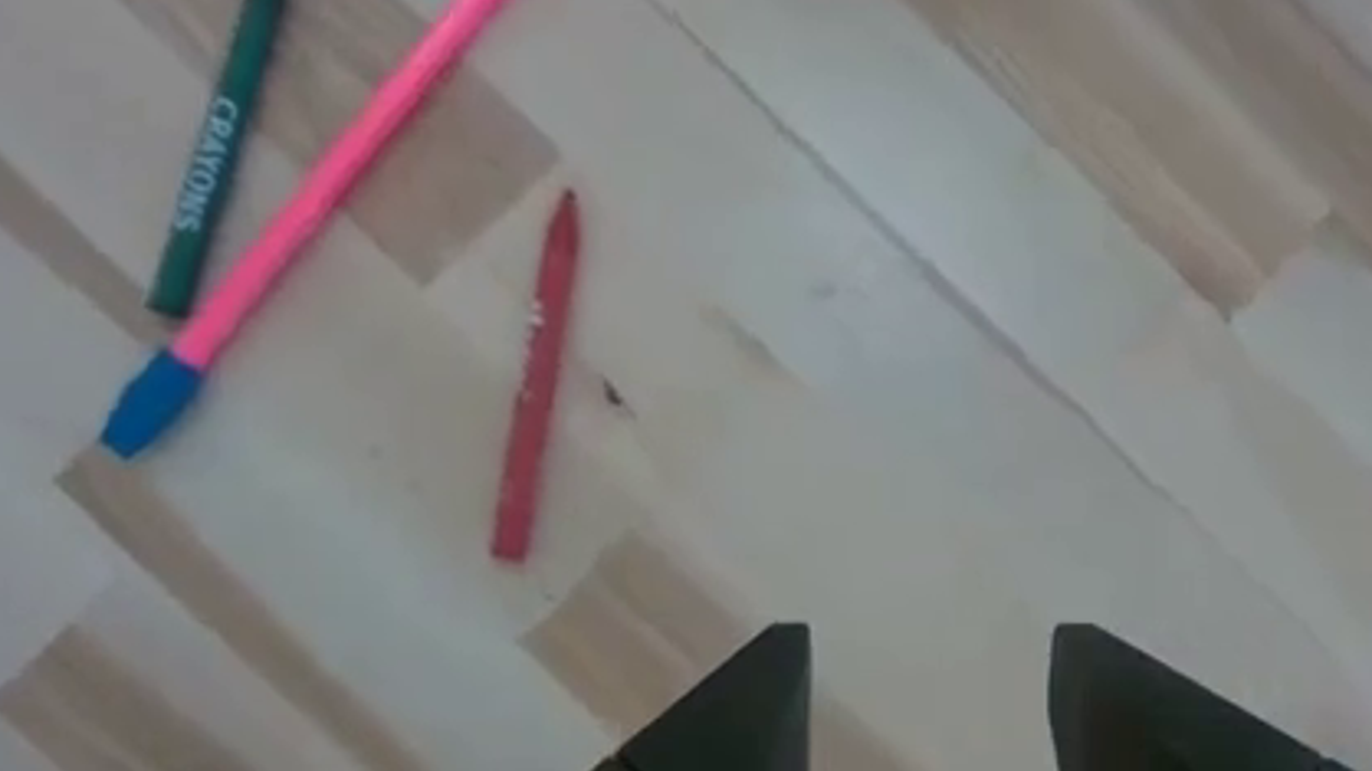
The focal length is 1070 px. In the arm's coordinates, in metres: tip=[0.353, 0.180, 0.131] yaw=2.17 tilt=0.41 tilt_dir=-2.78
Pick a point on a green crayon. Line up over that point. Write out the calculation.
Green crayon: pixel (214, 139)
Where the gripper would land: (814, 581)
Error right in the picture ≈ -0.137 m
Error up in the picture ≈ 0.101 m
Picture right, in the arm's axes = (cos(yaw), sin(yaw)) = (cos(2.17), sin(2.17)) = (-0.564, 0.826)
Picture up, in the arm's axes = (-sin(yaw), cos(yaw)) = (-0.826, -0.564)
Move = error right * picture right + error up * picture up = -0.137 * (-0.564, 0.826) + 0.101 * (-0.826, -0.564) = (-0.006, -0.170) m
New position = tip + move = (0.353, 0.180) + (-0.006, -0.170) = (0.347, 0.010) m
Length of the move = sqrt((-0.006)^2 + (-0.170)^2) = 0.170 m
Lined up to begin with (within 0.02 m)? 0.170 >= 0.02, so no
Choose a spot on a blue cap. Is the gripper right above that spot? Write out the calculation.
Blue cap: pixel (152, 401)
Where the gripper would land: (814, 581)
Error right in the picture ≈ -0.147 m
Error up in the picture ≈ 0.041 m
Picture right, in the arm's axes = (cos(yaw), sin(yaw)) = (cos(2.17), sin(2.17)) = (-0.564, 0.826)
Picture up, in the arm's axes = (-sin(yaw), cos(yaw)) = (-0.826, -0.564)
Move = error right * picture right + error up * picture up = -0.147 * (-0.564, 0.826) + 0.041 * (-0.826, -0.564) = (0.049, -0.145) m
New position = tip + move = (0.353, 0.180) + (0.049, -0.145) = (0.402, 0.035) m
Length of the move = sqrt(0.049^2 + (-0.145)^2) = 0.153 m
Lined up (within 0.02 m)? 0.153 >= 0.02, so no
